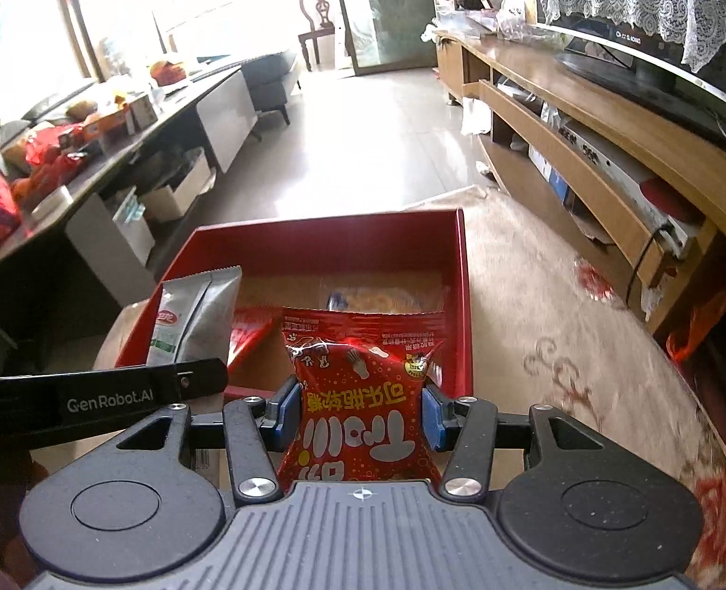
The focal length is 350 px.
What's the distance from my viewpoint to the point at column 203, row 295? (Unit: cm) 18.3 cm
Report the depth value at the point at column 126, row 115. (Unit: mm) 664 mm
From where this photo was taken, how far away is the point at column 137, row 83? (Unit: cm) 92.0 cm
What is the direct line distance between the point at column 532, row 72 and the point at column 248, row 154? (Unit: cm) 124.9 cm
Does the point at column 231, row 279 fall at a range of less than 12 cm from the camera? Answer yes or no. no
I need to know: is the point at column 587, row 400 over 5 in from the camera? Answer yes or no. yes
